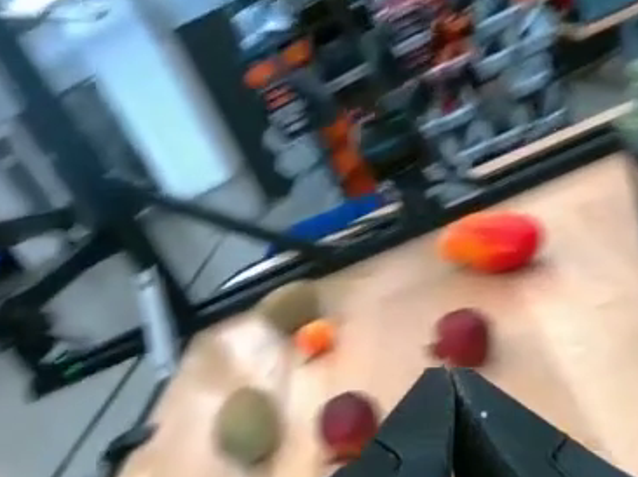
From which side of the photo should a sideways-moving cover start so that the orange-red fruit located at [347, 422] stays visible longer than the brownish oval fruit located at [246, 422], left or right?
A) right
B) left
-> B
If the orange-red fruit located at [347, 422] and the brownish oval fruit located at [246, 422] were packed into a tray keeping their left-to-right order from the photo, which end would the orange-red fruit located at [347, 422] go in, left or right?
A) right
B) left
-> A
